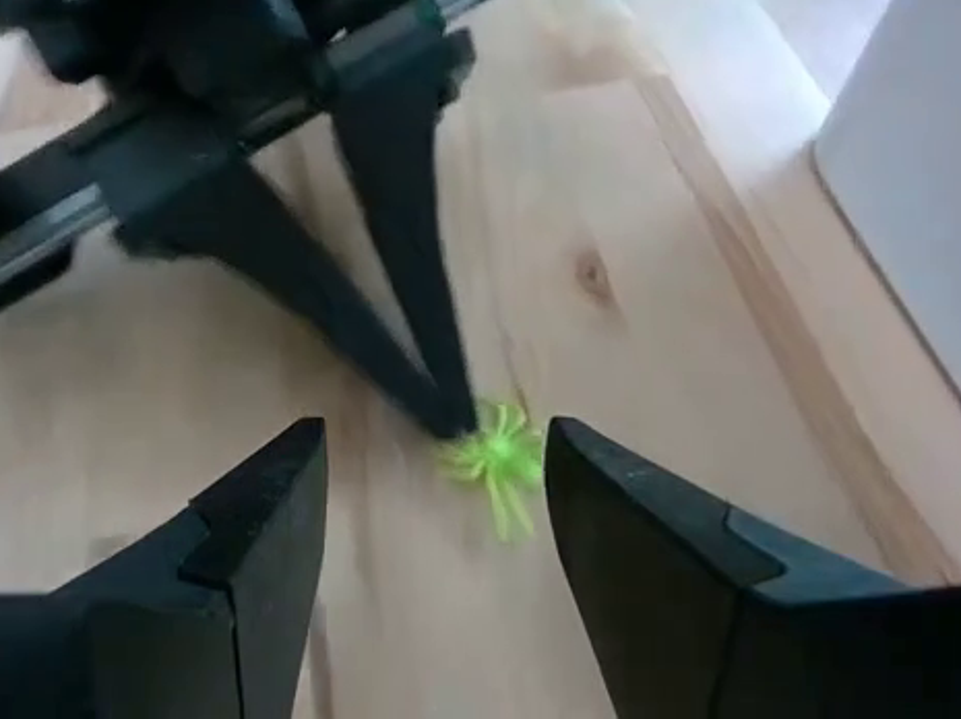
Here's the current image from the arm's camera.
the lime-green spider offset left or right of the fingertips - right by 1.4 centimetres
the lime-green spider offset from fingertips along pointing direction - 3.7 centimetres
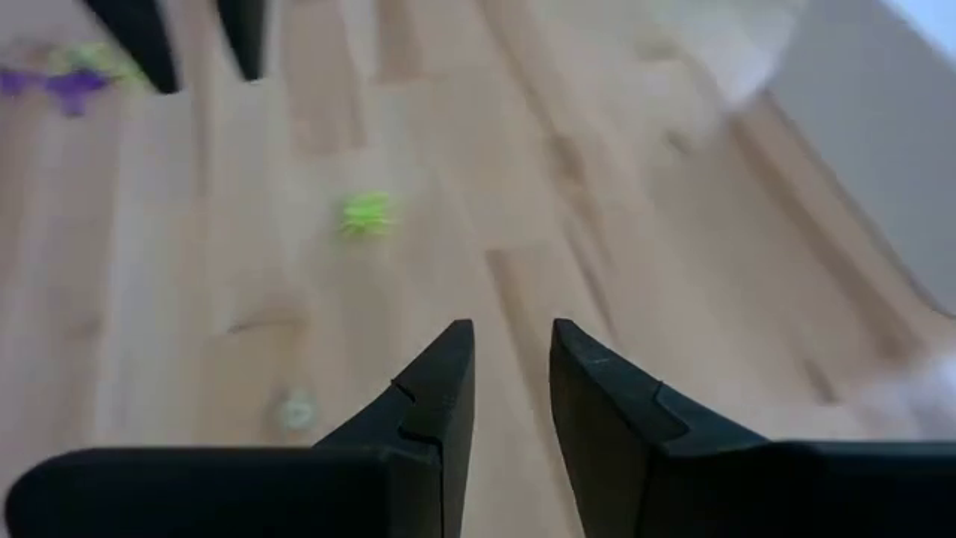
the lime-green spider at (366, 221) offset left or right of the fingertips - left by 6.5 centimetres
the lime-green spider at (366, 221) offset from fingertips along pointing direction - 14.1 centimetres
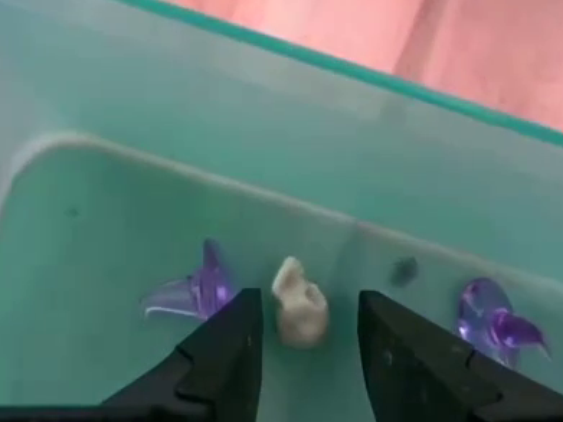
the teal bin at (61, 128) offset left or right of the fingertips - left by 6.0 centimetres
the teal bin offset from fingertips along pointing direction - 1.5 centimetres
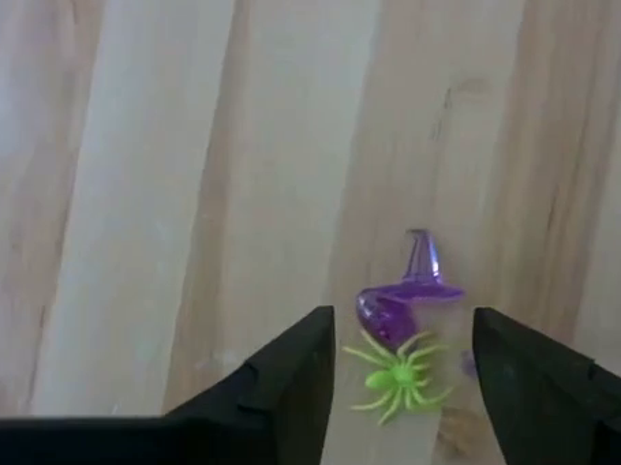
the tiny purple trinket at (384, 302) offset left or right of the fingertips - left by 0.4 centimetres
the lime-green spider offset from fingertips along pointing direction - 1.9 centimetres
